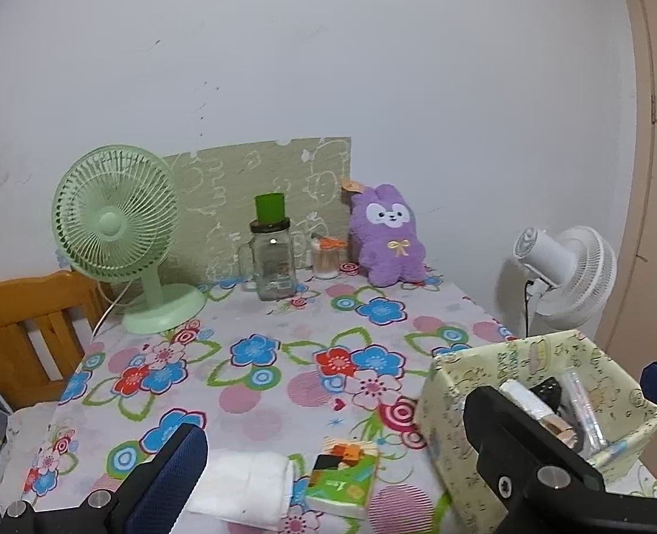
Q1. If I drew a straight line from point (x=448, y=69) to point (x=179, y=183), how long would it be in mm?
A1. ~643mm

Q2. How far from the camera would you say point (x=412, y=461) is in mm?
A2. ~285mm

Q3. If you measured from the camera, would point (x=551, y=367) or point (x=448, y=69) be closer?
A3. point (x=551, y=367)

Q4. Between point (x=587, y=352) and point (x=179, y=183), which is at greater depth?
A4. point (x=179, y=183)

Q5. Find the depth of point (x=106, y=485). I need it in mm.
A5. ~250mm

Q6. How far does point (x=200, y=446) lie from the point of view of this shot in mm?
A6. ~99mm

